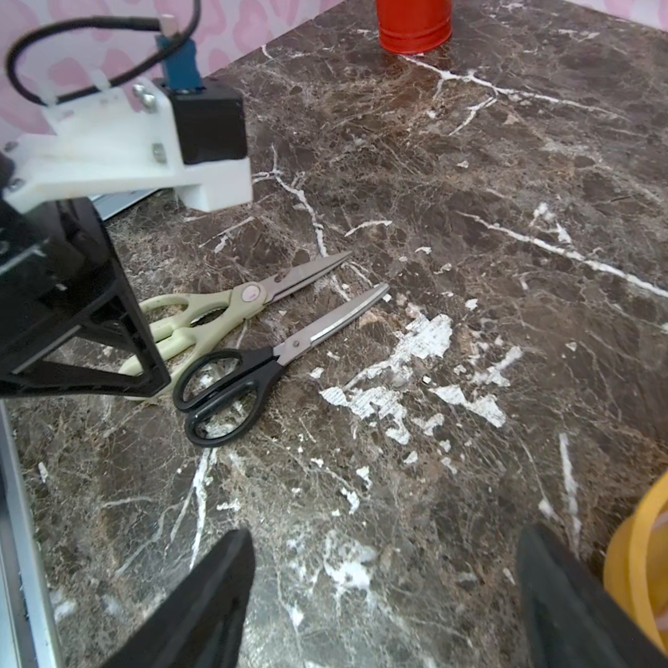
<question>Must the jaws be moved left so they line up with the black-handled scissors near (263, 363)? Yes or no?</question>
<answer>yes</answer>
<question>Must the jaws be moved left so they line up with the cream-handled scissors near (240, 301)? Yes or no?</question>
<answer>yes</answer>
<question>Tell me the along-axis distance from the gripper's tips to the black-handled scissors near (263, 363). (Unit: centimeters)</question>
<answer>16.9 centimeters</answer>
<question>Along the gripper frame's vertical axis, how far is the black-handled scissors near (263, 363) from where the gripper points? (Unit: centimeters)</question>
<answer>down: 5.1 centimeters</answer>
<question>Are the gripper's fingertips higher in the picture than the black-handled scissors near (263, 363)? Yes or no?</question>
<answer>no</answer>
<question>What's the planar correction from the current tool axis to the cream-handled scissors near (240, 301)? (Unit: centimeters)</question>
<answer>left: 10.9 centimeters / down: 2.4 centimeters</answer>
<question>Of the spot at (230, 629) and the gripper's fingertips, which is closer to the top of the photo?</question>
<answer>the gripper's fingertips</answer>
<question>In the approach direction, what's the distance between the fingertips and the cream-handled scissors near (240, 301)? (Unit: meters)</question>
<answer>0.211 meters</answer>
